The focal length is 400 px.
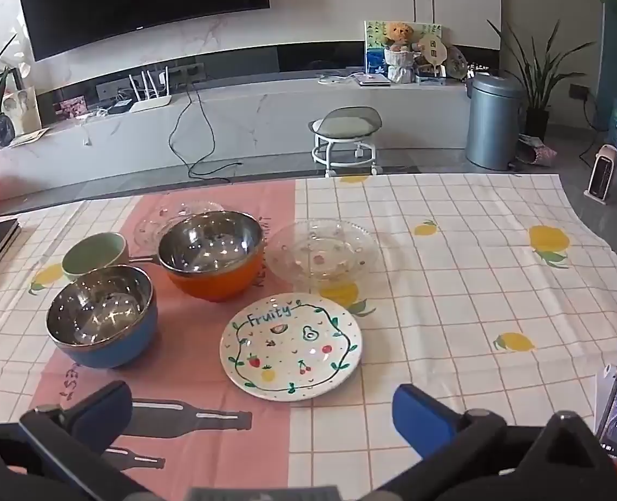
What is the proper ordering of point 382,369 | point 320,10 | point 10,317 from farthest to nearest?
point 320,10 → point 10,317 → point 382,369

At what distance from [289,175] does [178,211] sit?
1077mm

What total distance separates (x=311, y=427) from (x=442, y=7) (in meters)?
2.04

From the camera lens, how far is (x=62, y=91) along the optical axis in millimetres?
1789

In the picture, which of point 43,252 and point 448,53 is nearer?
point 43,252

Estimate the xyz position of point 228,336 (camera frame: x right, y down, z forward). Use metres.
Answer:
(-0.084, 0.091, 0.419)

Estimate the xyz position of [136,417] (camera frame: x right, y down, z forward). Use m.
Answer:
(-0.167, 0.163, 0.349)

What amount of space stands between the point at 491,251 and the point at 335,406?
1.094 feet

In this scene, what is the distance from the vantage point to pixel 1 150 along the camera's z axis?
1.67 m

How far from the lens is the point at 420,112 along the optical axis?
176.9 cm

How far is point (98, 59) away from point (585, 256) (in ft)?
7.04

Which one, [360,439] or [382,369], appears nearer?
[360,439]

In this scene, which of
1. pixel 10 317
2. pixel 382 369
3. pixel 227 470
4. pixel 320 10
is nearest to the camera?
pixel 227 470

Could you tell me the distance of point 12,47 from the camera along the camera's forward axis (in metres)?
1.55

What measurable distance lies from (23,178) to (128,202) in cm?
160.8

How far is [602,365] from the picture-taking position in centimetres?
36.5

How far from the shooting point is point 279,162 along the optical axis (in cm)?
179.7

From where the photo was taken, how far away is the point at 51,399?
359 millimetres

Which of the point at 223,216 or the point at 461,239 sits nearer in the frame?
the point at 223,216

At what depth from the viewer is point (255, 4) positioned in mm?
1581

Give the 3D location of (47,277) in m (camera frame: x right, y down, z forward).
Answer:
(-0.406, 0.035, 0.542)

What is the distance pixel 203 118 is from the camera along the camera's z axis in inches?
68.22

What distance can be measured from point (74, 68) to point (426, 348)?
7.066 feet
